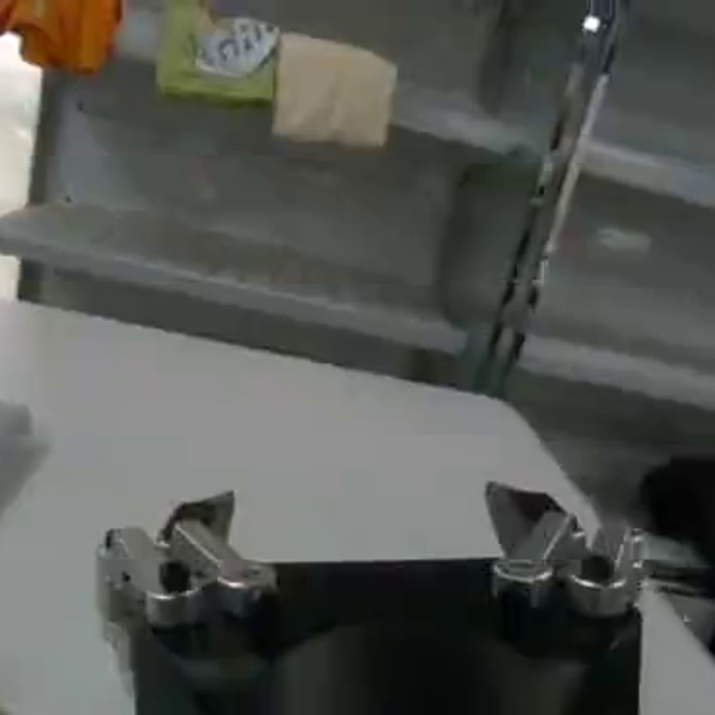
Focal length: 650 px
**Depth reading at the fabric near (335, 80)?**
104.9 cm

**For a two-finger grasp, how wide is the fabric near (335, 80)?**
18.4 cm

